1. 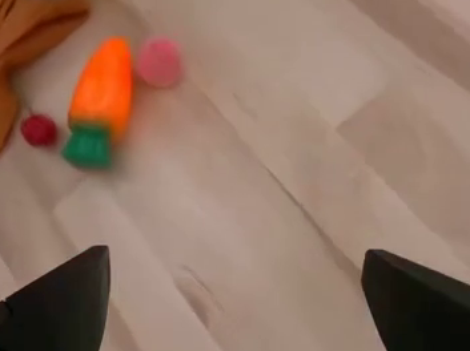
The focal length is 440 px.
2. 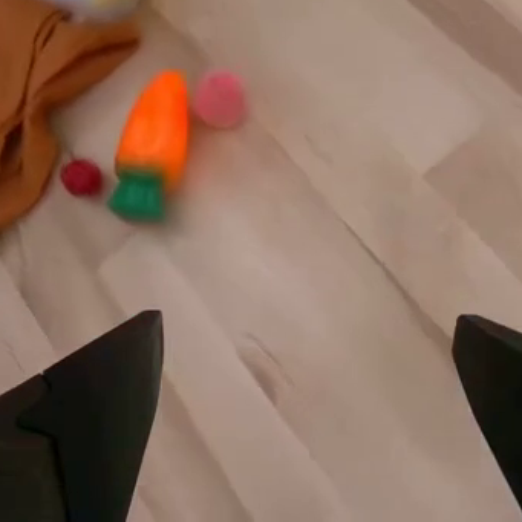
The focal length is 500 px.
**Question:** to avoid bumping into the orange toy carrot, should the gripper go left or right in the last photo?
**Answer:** right

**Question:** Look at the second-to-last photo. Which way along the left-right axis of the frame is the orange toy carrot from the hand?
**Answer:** left

